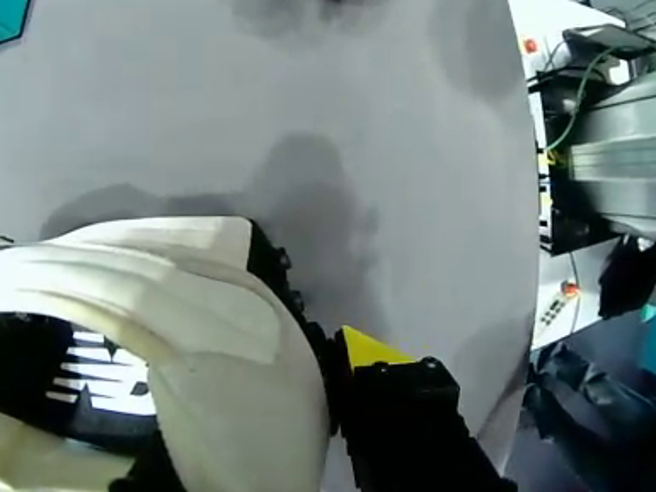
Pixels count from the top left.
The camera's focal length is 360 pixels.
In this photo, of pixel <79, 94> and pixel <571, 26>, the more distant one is pixel <571, 26>.
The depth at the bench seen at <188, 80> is 30.8 cm.
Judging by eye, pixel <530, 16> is 57.4 cm from the camera.
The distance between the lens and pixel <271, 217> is 34.5 cm.
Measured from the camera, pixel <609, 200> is 57.8 cm away.
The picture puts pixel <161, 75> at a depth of 30.2 cm.
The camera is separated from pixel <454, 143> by 36.7 cm.
